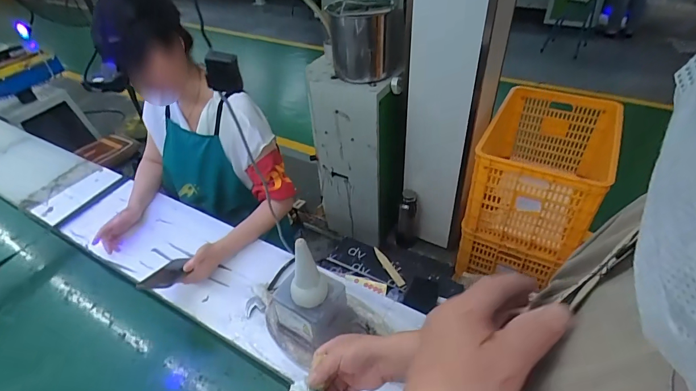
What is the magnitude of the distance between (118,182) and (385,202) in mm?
1148

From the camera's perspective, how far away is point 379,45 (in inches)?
53.49

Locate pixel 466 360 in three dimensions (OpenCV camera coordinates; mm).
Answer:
(73, 101, 233)

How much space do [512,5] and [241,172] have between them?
43.50 inches

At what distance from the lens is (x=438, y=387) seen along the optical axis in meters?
0.227

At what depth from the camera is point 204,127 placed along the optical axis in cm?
104.2

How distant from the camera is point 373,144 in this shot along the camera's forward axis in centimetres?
158.9

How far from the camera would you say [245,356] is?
80.3 centimetres

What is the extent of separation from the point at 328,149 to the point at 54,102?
1722mm

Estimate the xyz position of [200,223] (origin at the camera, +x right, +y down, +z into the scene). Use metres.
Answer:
(-0.435, 0.081, 1.122)

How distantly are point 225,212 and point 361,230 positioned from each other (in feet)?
3.154

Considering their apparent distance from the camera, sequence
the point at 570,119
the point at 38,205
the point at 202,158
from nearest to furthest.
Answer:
the point at 202,158 < the point at 38,205 < the point at 570,119

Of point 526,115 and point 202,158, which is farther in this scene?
point 526,115

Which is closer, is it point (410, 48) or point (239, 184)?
point (239, 184)

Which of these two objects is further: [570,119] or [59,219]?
[570,119]

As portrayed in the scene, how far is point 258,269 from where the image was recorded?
96.4cm

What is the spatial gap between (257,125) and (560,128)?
1.398m

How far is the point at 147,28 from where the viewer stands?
2.865ft

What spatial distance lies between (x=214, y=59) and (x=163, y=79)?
55.4 cm

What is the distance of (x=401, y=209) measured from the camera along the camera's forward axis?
179.7cm

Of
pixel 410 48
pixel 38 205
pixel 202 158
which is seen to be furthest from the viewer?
pixel 410 48

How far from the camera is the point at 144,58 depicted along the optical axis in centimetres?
93.2

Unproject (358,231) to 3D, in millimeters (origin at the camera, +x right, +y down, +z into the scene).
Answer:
(56, 192, 2022)
